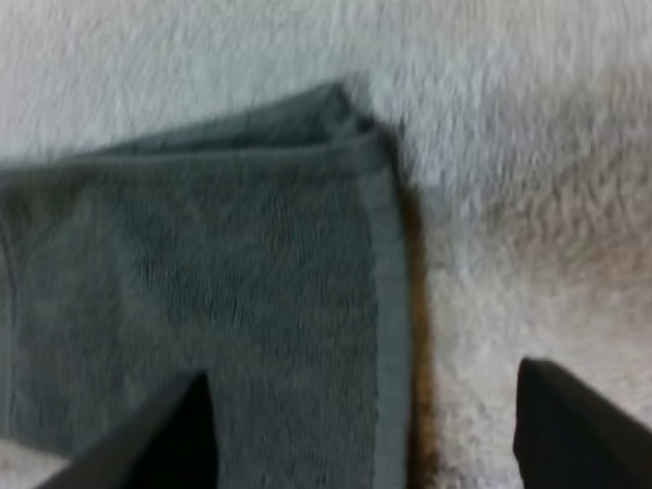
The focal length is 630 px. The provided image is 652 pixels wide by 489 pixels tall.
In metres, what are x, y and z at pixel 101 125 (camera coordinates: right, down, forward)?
(-0.092, -0.049, 0.264)

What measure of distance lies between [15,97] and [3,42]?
2.6 centimetres

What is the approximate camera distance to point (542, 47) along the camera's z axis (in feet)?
0.56

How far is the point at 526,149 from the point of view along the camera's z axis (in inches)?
7.06

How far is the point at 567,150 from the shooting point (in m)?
0.17

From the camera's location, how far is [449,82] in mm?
188

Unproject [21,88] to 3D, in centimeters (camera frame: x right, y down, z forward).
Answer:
(-13.6, -7.0, 28.6)

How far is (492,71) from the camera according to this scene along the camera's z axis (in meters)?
0.18

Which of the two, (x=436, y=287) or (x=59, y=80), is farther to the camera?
(x=59, y=80)

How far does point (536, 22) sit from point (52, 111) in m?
0.20

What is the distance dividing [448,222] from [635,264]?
5.3cm

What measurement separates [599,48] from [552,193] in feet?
0.13

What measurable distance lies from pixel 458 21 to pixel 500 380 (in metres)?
0.10

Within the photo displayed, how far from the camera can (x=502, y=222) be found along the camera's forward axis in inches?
7.27

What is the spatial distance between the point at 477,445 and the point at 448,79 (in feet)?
0.36

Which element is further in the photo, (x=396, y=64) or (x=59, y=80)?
(x=59, y=80)

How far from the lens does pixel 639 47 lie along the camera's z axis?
15.9cm

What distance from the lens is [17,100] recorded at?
287 mm

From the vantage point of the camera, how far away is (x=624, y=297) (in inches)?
6.68

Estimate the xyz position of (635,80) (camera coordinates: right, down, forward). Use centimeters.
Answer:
(7.8, -4.2, 16.0)
